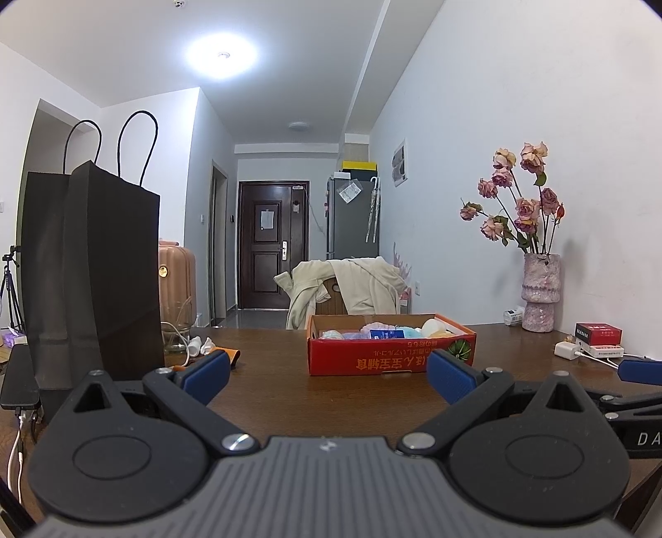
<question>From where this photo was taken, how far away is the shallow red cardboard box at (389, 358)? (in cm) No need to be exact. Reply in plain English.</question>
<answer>I'd estimate 54 centimeters.</answer>
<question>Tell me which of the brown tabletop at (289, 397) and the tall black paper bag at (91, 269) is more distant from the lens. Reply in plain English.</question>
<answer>It's the brown tabletop.</answer>
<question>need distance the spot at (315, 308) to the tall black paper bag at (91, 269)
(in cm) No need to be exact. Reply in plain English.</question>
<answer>About 114 centimeters apart.</answer>
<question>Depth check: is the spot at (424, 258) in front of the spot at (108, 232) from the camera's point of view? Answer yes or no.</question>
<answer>no</answer>
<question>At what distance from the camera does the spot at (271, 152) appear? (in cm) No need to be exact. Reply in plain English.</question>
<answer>About 463 centimeters.</answer>
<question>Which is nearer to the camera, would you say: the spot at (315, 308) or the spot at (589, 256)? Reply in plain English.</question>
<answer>Closer: the spot at (589, 256)</answer>
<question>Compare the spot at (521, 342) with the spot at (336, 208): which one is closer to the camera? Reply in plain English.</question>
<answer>The spot at (521, 342) is closest.</answer>
